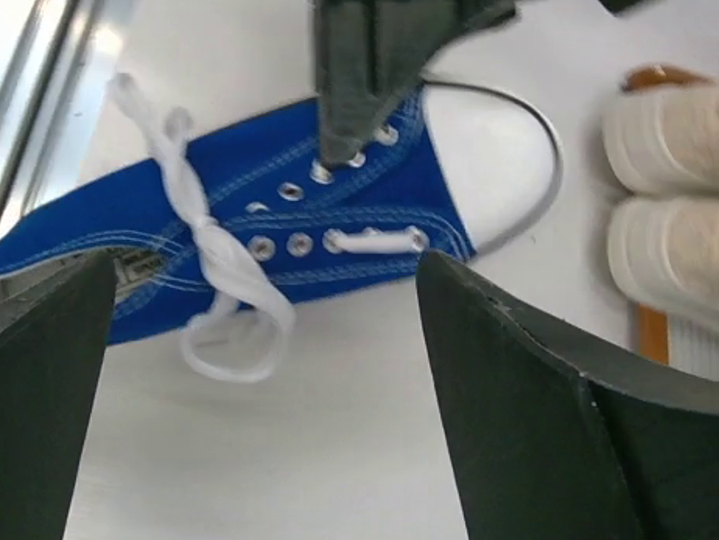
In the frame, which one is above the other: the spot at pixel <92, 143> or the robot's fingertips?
The spot at pixel <92, 143>.

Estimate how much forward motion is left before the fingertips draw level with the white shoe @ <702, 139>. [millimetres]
About 215 millimetres.

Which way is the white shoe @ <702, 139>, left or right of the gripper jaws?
Right.

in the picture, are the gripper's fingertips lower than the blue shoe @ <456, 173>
Yes.

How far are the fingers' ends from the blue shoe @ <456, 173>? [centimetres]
About 13.6 centimetres.

